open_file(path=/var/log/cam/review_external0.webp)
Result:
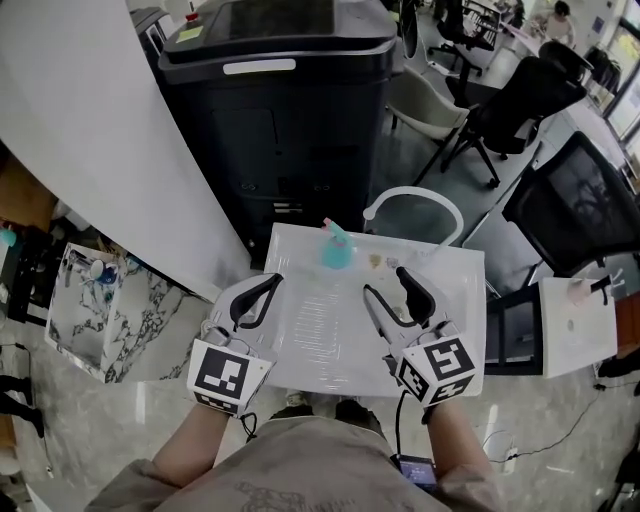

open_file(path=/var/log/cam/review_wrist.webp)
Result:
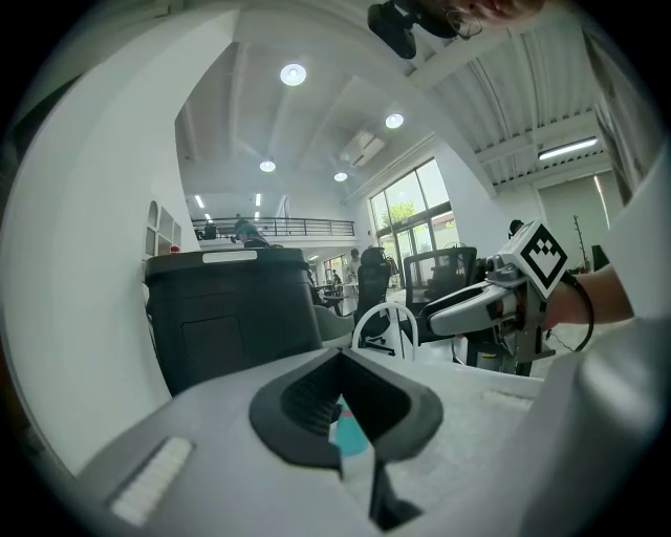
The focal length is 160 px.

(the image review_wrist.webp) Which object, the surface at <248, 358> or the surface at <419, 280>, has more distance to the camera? the surface at <419, 280>
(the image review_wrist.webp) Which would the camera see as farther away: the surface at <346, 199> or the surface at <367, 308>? the surface at <346, 199>
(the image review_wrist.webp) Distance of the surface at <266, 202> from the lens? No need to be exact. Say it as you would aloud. five hundred fifty-five centimetres
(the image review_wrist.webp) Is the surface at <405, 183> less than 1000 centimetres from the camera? yes
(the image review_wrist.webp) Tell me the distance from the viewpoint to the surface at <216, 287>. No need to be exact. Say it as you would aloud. thirty-four centimetres
